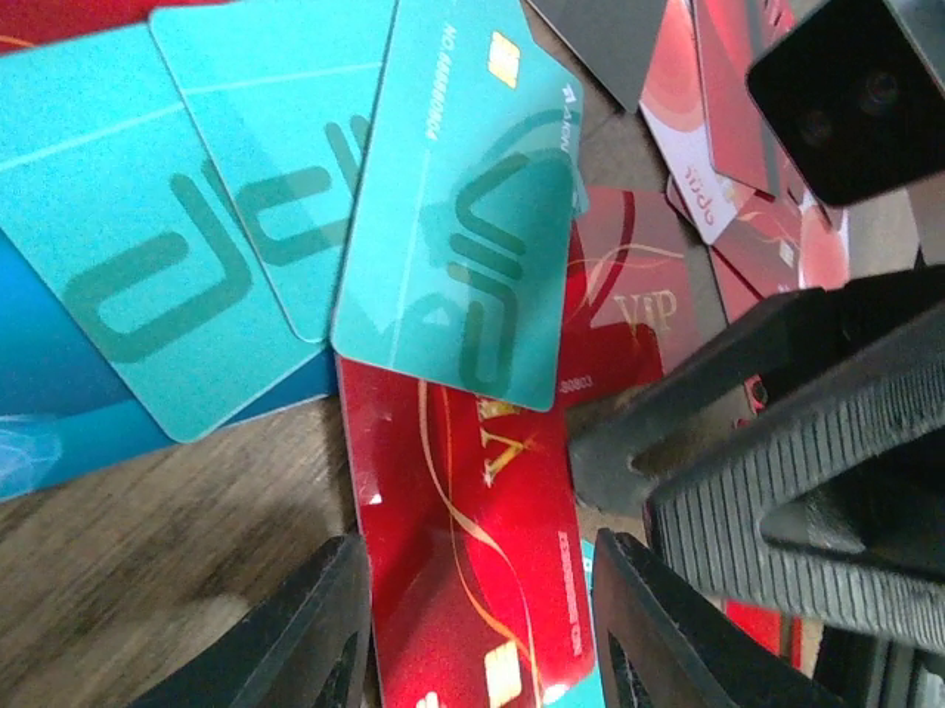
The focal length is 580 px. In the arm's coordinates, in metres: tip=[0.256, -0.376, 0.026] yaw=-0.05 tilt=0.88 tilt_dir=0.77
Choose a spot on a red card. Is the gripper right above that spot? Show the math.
Red card: at (465, 577)
Spot straight below the gripper: (430, 557)
Error right in the picture ≈ 0.009 m
Error up in the picture ≈ -0.005 m
Picture right, in the arm's axes = (cos(yaw), sin(yaw)) = (cos(-0.05), sin(-0.05)) = (0.999, -0.050)
Picture up, in the arm's axes = (-sin(yaw), cos(yaw)) = (0.050, 0.999)
Move = error right × picture right + error up × picture up = 0.009 × (0.999, -0.050) + (-0.005) × (0.050, 0.999) = (0.009, -0.005) m
Target = tip + move = (0.256, -0.376) + (0.009, -0.005) = (0.265, -0.381) m
Distance to move = √(0.009² + (-0.005)²) = 0.010 m
Lined up (within 0.02 m)? 0.010 < 0.02, so yes
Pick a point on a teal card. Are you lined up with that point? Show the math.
Teal card: at (459, 251)
Spot straight below the gripper: (430, 557)
Error right in the picture ≈ 0.005 m
Error up in the picture ≈ 0.059 m
Picture right, in the arm's axes = (cos(yaw), sin(yaw)) = (cos(-0.05), sin(-0.05)) = (0.999, -0.050)
Picture up, in the arm's axes = (-sin(yaw), cos(yaw)) = (0.050, 0.999)
Move = error right × picture right + error up × picture up = 0.005 × (0.999, -0.050) + 0.059 × (0.050, 0.999) = (0.008, 0.059) m
Target = tip + move = (0.256, -0.376) + (0.008, 0.059) = (0.264, -0.317) m
Distance to move = √(0.008² + 0.059²) = 0.060 m
Lined up (within 0.02 m)? 0.060 ≥ 0.02, so no
